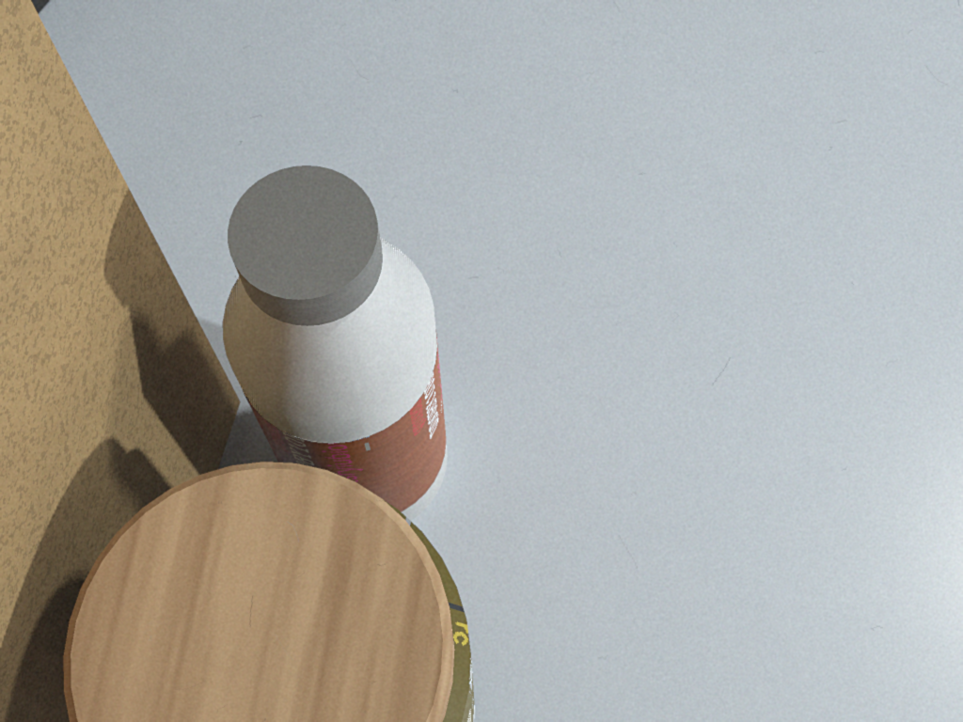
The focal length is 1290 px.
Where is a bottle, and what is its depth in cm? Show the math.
Location: (335, 337)
Edge pixels: (226, 354), (437, 335)
Size in pixels = sqrt((437 - 226)**2 + (354 - 335)**2) = 212 px
Physical size ~ 4.8 cm
Depth = focal length * physical size / size in pixels = 1290 * 4.8 / 212 = 29.2 cm
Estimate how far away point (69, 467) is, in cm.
27.8
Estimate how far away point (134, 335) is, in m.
0.299
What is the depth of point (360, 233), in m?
0.256
